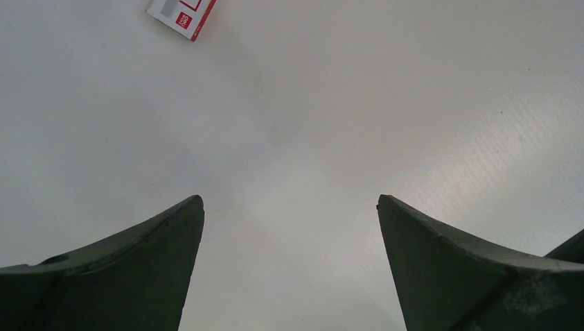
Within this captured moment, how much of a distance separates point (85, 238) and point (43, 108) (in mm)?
119

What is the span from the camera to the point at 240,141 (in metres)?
0.25

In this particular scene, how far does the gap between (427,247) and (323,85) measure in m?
0.17

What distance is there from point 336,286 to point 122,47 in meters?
0.27

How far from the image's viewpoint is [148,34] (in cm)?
24.4

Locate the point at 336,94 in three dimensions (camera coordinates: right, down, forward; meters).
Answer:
(0.036, -0.057, 0.242)

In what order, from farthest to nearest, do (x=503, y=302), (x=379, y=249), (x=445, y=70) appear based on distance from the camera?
(x=379, y=249)
(x=445, y=70)
(x=503, y=302)

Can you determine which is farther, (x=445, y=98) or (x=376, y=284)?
(x=376, y=284)

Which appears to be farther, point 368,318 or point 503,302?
point 368,318

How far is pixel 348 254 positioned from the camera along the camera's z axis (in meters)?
0.26

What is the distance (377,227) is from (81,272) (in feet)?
0.74

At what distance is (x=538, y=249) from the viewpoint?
249 mm

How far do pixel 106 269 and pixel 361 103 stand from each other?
21.2 centimetres

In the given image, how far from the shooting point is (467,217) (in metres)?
0.25

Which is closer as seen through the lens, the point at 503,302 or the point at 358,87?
the point at 503,302

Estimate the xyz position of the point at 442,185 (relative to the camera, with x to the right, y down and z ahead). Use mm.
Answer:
(125, 17, 247)

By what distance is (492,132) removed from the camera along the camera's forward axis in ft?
0.78

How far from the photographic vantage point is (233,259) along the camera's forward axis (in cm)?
26.6

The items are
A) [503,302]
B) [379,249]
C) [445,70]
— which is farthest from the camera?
[379,249]

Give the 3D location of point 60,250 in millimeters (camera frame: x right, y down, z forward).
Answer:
(-214, 79, 275)

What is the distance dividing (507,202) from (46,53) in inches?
16.00

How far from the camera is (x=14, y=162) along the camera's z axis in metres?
0.27

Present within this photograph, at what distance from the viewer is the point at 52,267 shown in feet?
0.21
